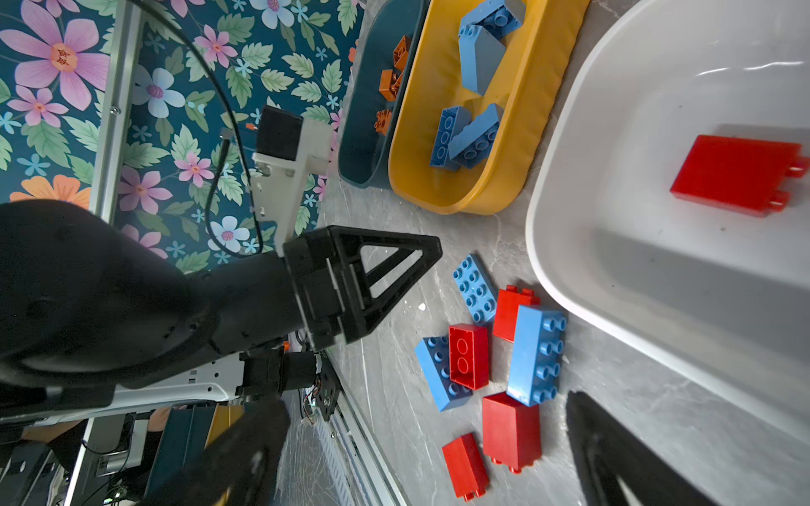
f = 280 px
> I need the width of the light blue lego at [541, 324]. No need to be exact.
0.04 metres
